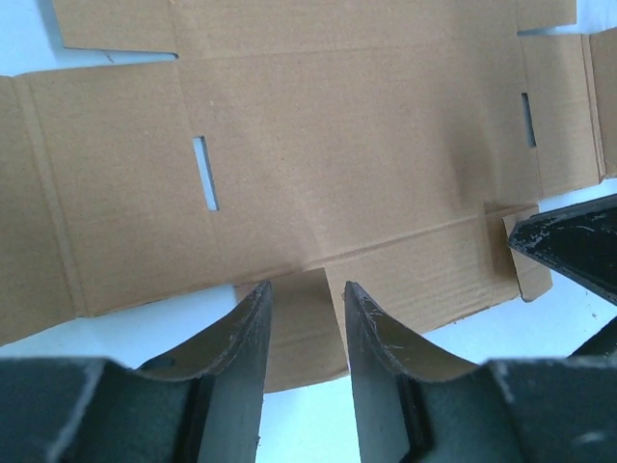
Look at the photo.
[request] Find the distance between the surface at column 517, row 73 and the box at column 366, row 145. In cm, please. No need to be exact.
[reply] 10
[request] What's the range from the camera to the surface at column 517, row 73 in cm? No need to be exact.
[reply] 20
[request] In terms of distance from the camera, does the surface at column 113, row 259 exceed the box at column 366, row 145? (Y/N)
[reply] N.
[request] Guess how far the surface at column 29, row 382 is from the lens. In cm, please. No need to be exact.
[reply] 3
